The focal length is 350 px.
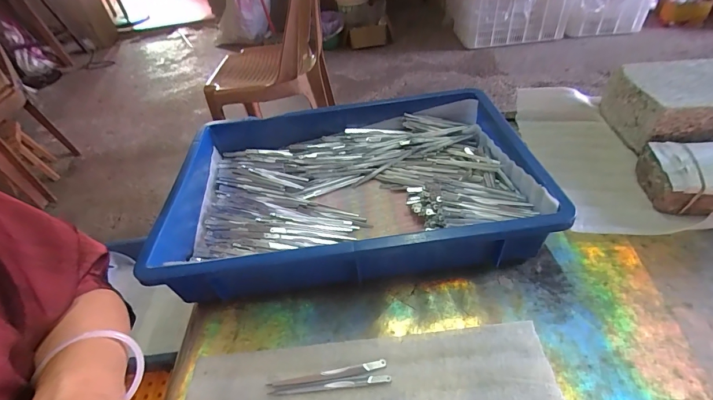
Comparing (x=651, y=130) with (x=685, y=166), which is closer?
(x=685, y=166)

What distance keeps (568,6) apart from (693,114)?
191.6 cm

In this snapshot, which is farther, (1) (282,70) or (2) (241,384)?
(1) (282,70)

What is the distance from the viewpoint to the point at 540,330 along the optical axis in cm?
33.2

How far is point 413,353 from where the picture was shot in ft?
1.069

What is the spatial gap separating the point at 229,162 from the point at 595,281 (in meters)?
0.498

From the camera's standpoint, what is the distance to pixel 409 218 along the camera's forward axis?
440 mm

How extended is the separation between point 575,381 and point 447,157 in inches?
11.56

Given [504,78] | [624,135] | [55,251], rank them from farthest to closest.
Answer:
[504,78] → [624,135] → [55,251]

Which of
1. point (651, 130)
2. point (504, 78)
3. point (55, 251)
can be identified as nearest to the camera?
point (55, 251)

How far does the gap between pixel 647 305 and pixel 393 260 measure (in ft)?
0.808

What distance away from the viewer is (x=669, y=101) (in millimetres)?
455

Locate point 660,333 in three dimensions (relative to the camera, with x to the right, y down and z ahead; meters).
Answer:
(0.275, 0.121, 0.319)

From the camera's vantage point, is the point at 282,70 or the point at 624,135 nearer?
the point at 624,135

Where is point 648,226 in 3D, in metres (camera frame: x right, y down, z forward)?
(0.329, 0.030, 0.398)

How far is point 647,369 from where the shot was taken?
0.977 feet

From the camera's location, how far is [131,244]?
0.785m

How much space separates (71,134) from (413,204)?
7.650ft

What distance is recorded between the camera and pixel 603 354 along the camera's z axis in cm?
30.9

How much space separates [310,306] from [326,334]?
0.124 ft

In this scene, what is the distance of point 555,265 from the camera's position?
38.0 centimetres

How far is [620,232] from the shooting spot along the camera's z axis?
393 millimetres

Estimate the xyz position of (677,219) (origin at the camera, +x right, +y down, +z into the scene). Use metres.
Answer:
(0.370, 0.022, 0.407)
